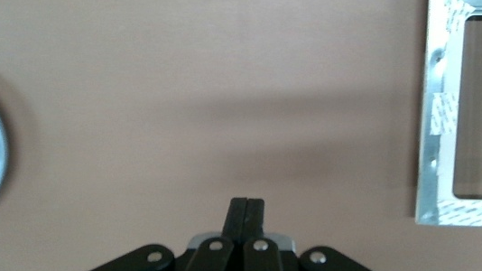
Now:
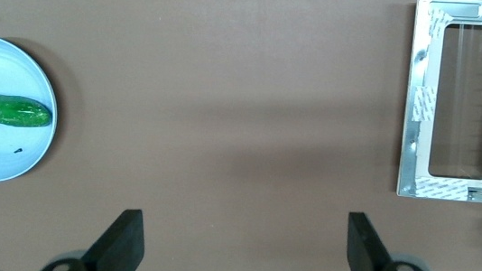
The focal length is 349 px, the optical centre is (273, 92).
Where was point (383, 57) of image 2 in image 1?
[391, 59]
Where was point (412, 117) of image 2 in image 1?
[430, 131]
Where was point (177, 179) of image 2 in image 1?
[155, 215]
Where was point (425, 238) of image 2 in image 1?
[451, 269]
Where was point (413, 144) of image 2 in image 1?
[433, 163]
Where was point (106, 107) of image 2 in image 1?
[67, 135]
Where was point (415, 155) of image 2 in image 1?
[436, 175]
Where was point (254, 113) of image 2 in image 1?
[241, 133]
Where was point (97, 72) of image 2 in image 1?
[53, 94]
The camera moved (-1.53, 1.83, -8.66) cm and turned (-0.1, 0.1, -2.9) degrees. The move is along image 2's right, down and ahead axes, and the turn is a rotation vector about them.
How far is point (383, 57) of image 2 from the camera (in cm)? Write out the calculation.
In image 1: (391, 59)
Lens distortion: small
Corrected for the turn = (391, 59) rotated by (0.1, -0.1, 2.9) degrees = (392, 64)
Parallax in x = 392 − 383 = 9 px, too small to triangulate
Depth ≈ 52.9 cm
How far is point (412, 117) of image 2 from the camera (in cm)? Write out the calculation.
In image 1: (430, 131)
Lens distortion: small
Corrected for the turn = (430, 131) rotated by (0.1, -0.1, 2.9) degrees = (427, 138)
Parallax in y = 138 − 117 = 21 px
Pixels from centre = 138 − 92 = 46 px
Depth = (focal length × move down − pixels from centre × move ahead) / parallax = (349 × 1.83 − 46 × (-8.66)) / 21 = (638.67 − (-398.36)) / 21 = 1037.03 / 21 = 49.4 cm
